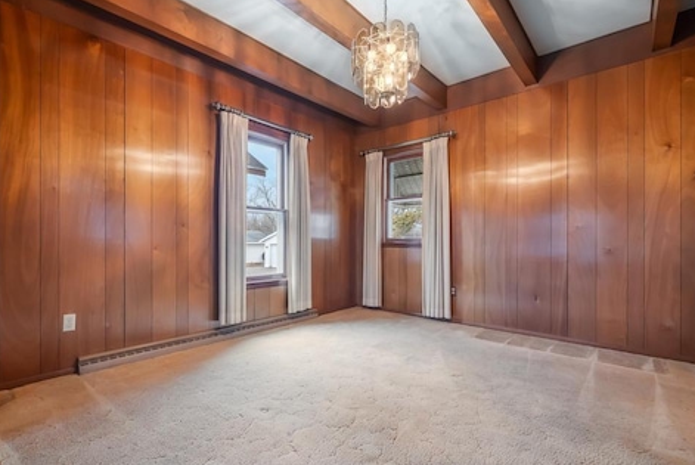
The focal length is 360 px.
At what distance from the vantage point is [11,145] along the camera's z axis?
6.76 ft

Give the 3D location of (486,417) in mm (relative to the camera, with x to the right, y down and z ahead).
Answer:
(699, 958, 1893)

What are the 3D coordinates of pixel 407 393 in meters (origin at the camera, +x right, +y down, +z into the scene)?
(0.34, 0.96, 2.15)

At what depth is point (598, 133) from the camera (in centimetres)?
331

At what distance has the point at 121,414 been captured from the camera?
1742 mm

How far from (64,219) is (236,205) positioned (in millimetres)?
1354

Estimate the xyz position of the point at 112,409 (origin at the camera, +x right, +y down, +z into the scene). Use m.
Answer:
(-1.28, 0.96, 1.78)

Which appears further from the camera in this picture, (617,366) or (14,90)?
(617,366)

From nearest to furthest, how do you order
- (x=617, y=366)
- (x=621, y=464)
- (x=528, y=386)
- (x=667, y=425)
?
(x=621, y=464) → (x=667, y=425) → (x=528, y=386) → (x=617, y=366)

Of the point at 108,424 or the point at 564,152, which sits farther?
the point at 564,152

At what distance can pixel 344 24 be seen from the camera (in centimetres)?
263

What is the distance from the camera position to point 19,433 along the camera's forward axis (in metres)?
1.52

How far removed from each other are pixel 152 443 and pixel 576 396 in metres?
2.30

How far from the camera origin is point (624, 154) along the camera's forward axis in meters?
3.19

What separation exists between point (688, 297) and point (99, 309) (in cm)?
438

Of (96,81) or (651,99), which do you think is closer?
(96,81)

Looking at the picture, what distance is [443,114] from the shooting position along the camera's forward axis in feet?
13.7

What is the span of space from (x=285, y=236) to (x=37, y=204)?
2230 mm

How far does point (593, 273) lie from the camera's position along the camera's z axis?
3.29m

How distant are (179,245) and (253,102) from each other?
1625 millimetres

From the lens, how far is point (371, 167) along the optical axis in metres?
4.68

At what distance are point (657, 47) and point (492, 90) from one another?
122 cm

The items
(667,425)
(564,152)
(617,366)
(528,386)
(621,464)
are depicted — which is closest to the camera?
(621,464)
